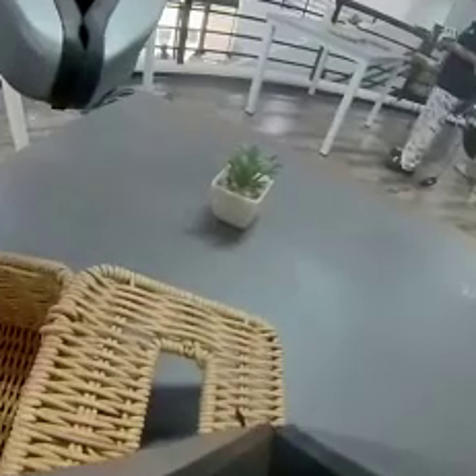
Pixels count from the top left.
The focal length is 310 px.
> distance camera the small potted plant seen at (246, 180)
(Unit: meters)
0.304 m.
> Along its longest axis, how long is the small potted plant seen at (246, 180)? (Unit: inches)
3.3 in.
